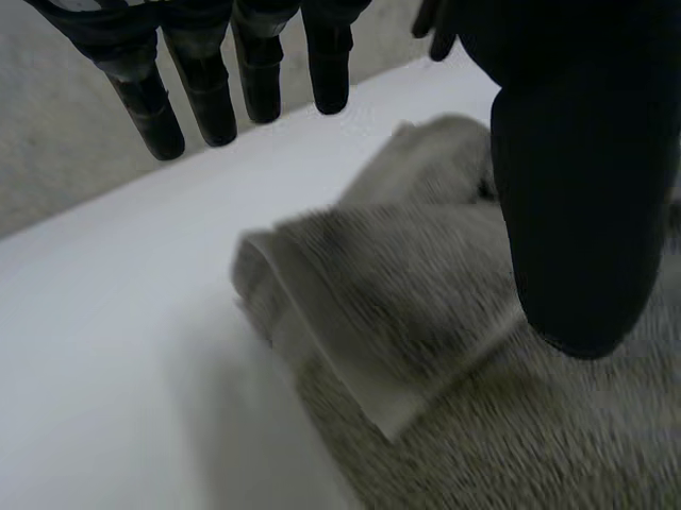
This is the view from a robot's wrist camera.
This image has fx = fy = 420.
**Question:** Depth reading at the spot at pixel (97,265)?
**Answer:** 47.9 cm.

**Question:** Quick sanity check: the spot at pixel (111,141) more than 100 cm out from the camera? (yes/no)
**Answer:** no

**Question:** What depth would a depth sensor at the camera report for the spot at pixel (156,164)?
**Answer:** It's roughly 64.8 cm from the lens.

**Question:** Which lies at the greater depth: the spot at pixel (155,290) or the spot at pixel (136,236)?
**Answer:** The spot at pixel (136,236) is further away.

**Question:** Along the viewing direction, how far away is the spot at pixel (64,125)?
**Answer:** The depth is 56.9 cm.

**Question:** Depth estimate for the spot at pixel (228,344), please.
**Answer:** Maybe 37.3 cm.

